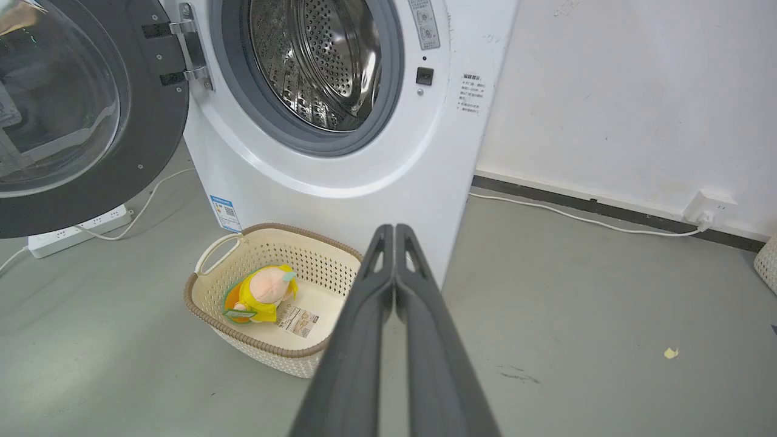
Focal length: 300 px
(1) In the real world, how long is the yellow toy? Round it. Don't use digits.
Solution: fourteen centimetres
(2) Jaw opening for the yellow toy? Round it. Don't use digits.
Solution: ten centimetres
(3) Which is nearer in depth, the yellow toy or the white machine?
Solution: the yellow toy
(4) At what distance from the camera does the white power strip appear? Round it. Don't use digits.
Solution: seventy-six centimetres
